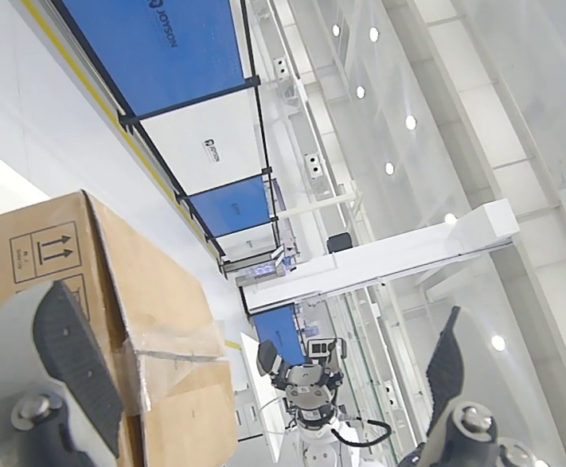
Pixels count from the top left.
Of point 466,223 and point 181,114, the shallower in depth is point 181,114.
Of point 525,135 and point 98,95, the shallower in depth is point 98,95.
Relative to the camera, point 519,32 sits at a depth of 27 feet.
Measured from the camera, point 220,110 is 11 feet away.
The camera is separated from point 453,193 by 29 feet.
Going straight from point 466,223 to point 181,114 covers 21 feet.
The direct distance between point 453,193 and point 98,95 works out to 26 feet.
